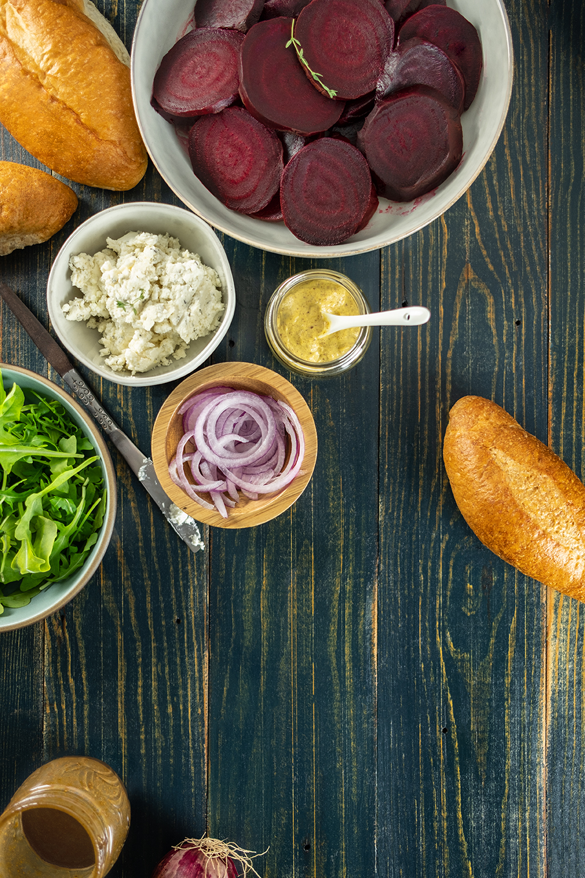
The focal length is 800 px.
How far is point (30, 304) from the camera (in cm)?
54.9
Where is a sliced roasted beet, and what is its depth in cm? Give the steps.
Location: (281, 83)
Edges: (249, 30), (312, 133)
Size in the image = sqrt((312 - 249)^2 + (133 - 30)^2) = 121 px
Actual size ≈ 6.9 cm
Depth = focal length * actual size / size in the image = 800 * 6.9 / 121 = 45.6 cm
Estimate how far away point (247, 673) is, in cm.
55.5
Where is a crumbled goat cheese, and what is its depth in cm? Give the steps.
Location: (145, 299)
Edges: (71, 281), (222, 311)
Size in the image = sqrt((222 - 71)^2 + (311 - 281)^2) = 154 px
Actual size ≈ 9.5 cm
Depth = focal length * actual size / size in the image = 800 * 9.5 / 154 = 49.4 cm
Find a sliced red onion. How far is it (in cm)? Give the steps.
Location: (237, 446)
Edges: (170, 465), (301, 428)
Size in the image = sqrt((301 - 170)^2 + (465 - 428)^2) = 136 px
Actual size ≈ 8.8 cm
Depth = focal length * actual size / size in the image = 800 * 8.8 / 136 = 51.8 cm
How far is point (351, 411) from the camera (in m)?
0.555
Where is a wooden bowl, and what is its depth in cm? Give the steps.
Location: (175, 433)
Edges: (220, 363), (245, 526)
Size in the image = sqrt((245 - 220)^2 + (526 - 363)^2) = 165 px
Actual size ≈ 10.5 cm
Depth = focal length * actual size / size in the image = 800 * 10.5 / 165 = 50.9 cm
